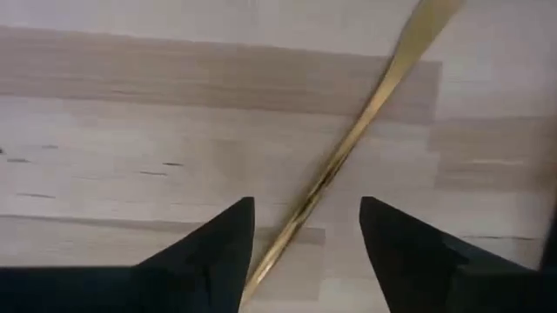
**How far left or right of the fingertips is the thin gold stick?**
5.2 centimetres to the right

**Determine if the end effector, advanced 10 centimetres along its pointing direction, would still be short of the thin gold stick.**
Nope

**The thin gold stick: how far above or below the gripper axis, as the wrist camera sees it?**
6.2 centimetres up

